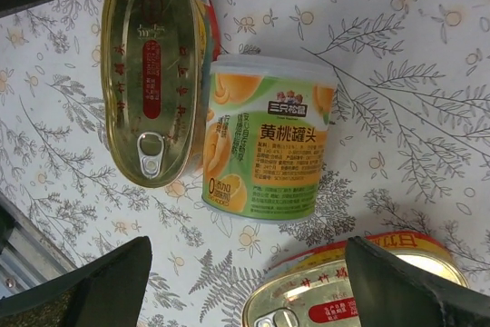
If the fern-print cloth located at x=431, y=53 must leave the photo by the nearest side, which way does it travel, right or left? right
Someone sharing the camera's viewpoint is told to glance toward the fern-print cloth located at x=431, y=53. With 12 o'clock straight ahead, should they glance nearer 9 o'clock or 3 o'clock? 3 o'clock
